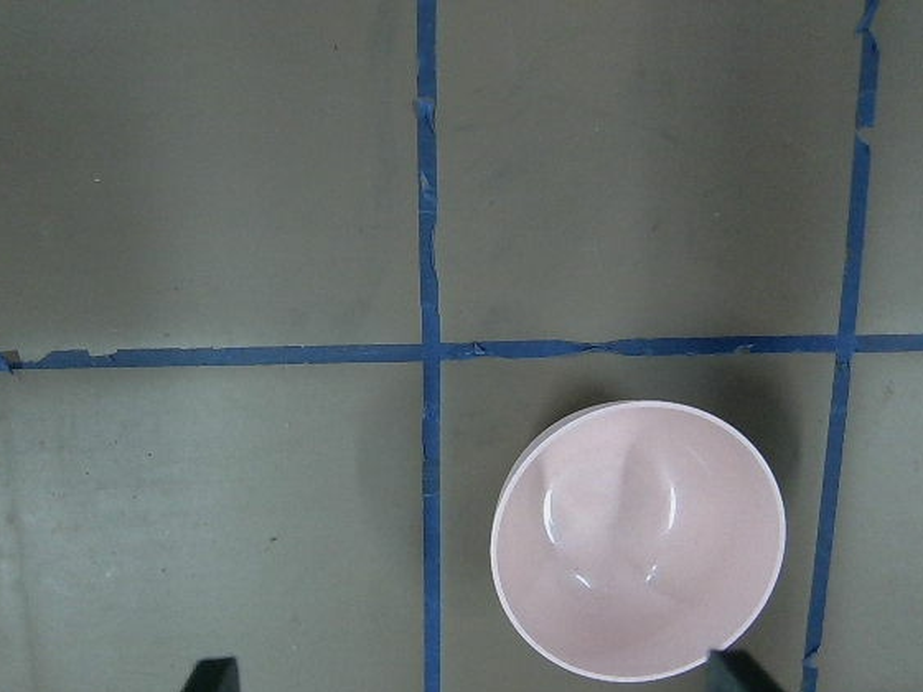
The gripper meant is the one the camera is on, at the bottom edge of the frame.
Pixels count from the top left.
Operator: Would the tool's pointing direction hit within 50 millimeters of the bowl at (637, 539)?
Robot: no
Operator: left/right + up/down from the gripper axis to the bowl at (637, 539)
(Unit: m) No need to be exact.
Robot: right 0.12 meters; down 0.05 meters
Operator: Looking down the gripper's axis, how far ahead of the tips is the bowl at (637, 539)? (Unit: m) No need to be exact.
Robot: 0.28 meters
